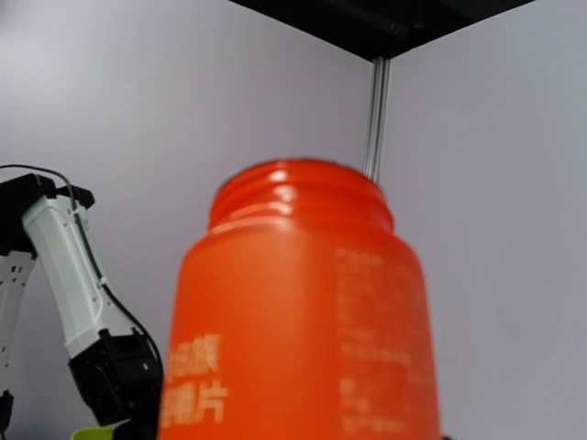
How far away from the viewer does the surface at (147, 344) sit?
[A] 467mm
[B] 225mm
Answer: [A] 467mm
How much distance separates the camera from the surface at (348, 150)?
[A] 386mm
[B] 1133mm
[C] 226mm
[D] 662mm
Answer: [B] 1133mm
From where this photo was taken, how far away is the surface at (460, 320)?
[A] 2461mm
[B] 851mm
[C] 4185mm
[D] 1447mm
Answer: [B] 851mm
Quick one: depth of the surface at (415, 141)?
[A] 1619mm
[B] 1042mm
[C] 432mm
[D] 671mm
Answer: [B] 1042mm
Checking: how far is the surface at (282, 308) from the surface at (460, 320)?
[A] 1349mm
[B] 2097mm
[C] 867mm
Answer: [C] 867mm
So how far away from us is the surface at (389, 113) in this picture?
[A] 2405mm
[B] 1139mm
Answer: [B] 1139mm
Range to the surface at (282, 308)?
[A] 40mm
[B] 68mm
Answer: [B] 68mm
